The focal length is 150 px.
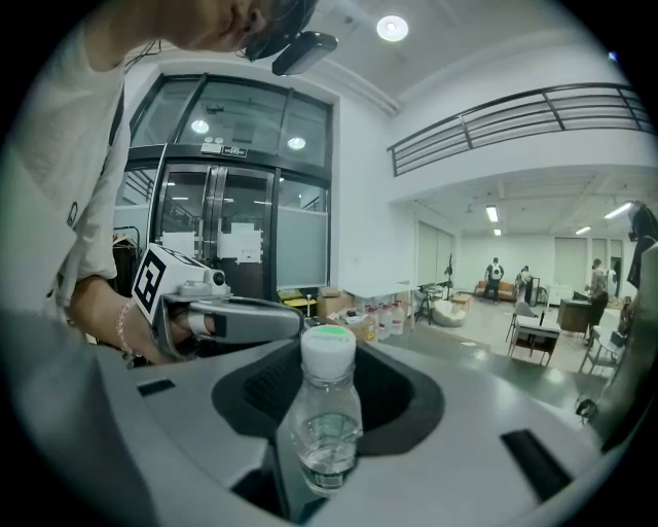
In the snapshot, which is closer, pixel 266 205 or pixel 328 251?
pixel 266 205

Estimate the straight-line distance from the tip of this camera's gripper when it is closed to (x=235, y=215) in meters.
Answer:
2.304

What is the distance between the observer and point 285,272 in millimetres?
2332

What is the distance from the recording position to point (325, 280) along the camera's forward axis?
2.683 meters

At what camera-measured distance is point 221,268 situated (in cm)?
181.2

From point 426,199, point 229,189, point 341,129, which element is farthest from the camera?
point 426,199

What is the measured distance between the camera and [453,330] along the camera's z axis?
8.817ft

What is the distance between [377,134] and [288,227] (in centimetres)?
294.0

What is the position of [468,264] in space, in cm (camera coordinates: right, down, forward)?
(568.9, -3.5, 518.8)

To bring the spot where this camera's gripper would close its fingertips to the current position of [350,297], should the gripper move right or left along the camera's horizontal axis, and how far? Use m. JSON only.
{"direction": "right", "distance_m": 0.271}

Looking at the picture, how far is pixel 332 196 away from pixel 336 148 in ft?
3.015

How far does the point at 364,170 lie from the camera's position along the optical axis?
8.570 feet

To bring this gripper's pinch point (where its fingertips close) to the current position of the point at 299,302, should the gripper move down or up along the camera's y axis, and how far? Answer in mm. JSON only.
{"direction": "down", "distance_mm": 473}

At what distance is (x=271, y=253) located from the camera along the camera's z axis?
213.9 cm

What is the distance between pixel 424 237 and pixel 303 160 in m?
3.730

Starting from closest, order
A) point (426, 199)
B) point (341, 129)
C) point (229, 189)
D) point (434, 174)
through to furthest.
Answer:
1. point (229, 189)
2. point (434, 174)
3. point (341, 129)
4. point (426, 199)

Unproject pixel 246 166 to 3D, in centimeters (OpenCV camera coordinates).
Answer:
(-122.8, -142.2, 184.1)

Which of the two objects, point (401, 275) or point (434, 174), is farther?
point (401, 275)

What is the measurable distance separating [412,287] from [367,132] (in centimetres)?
325.9

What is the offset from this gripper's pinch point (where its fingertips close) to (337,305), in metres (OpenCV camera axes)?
(0.092, 0.488, 1.924)

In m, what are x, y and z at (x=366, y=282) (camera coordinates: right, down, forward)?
(0.641, 0.324, 2.769)

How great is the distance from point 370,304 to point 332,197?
6.227 ft

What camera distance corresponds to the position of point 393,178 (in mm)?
2782

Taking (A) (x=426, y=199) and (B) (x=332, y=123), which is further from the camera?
(A) (x=426, y=199)

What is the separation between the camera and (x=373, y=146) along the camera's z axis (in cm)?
271.9

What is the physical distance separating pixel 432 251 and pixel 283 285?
4.528 meters

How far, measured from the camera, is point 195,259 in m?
1.608
